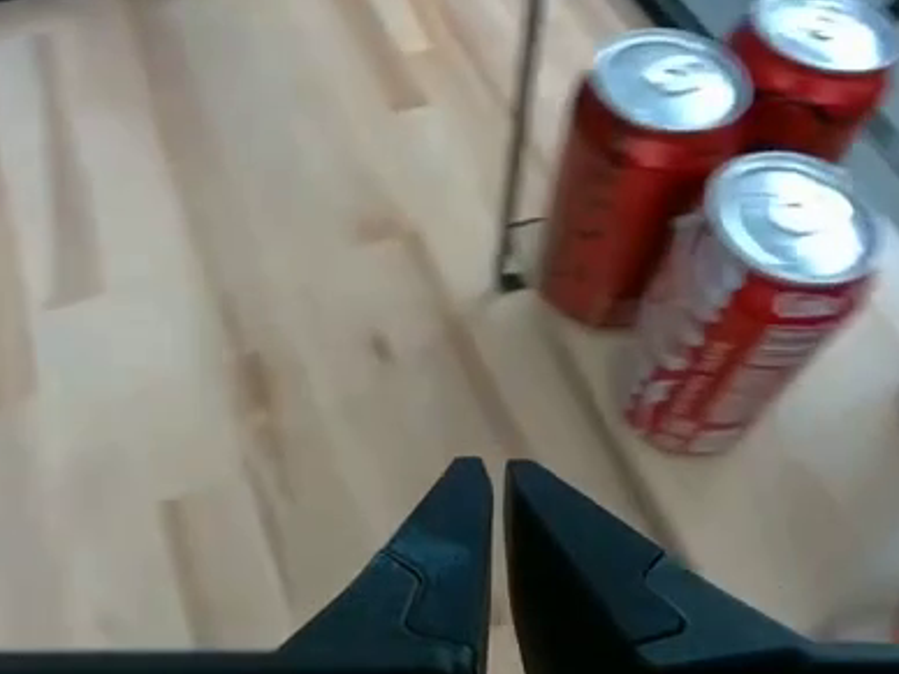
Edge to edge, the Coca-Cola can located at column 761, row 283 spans 2.3 in.
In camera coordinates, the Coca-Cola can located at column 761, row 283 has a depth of 9.0 in.
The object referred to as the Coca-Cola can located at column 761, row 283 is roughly 4.9 in long.
